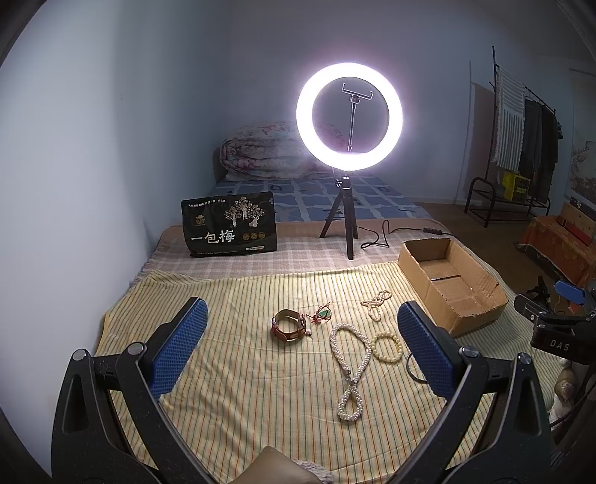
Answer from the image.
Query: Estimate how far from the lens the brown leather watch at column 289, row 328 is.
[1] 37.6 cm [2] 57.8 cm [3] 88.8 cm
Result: [1]
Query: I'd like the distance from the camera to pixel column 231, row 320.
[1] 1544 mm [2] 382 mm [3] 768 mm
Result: [2]
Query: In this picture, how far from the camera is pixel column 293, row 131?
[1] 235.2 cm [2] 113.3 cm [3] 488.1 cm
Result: [2]
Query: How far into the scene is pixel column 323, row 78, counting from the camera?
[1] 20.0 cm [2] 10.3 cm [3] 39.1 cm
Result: [3]
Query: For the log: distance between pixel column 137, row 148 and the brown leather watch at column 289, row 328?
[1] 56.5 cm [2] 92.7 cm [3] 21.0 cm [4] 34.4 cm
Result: [1]
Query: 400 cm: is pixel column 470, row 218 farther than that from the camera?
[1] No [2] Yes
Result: [1]
